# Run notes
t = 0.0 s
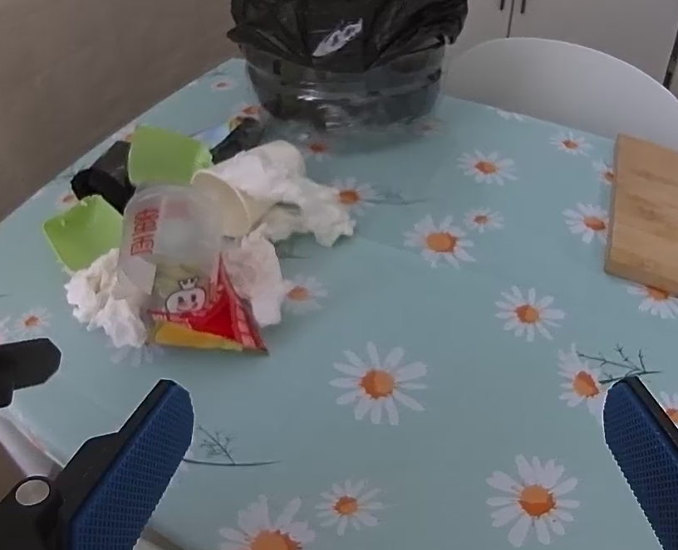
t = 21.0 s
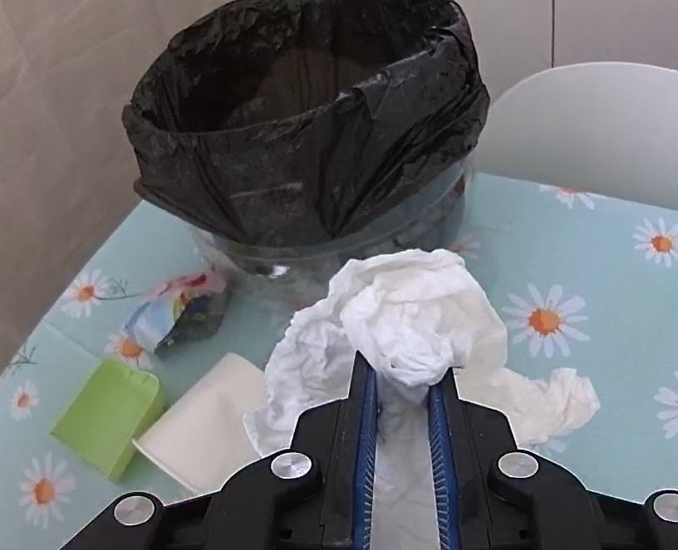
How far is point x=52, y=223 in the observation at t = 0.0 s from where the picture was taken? 43.4 centimeters.
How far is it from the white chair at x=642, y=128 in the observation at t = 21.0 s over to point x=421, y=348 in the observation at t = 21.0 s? 45.2 centimeters.
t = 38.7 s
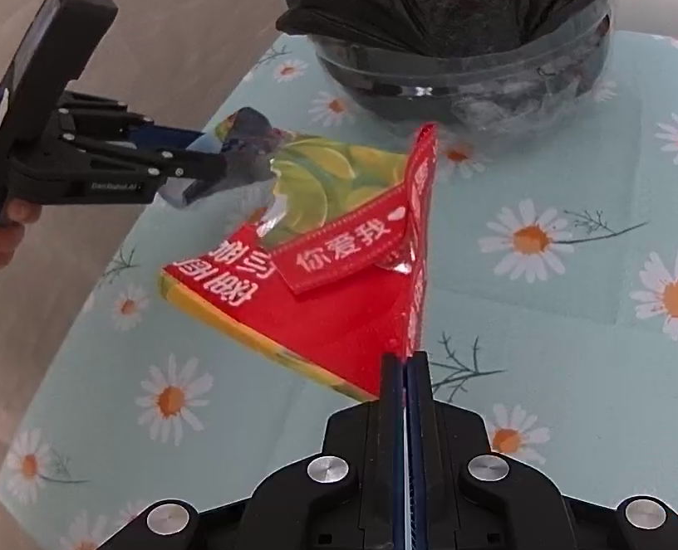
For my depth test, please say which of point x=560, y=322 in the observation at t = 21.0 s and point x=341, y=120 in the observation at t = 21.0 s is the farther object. Point x=560, y=322 in the observation at t = 21.0 s.
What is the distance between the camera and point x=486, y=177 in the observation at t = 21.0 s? 46.1 centimeters.
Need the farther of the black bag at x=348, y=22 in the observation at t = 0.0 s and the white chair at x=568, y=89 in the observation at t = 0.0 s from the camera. The white chair.
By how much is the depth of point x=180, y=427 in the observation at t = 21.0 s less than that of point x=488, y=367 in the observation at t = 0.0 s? 6.1 centimeters.
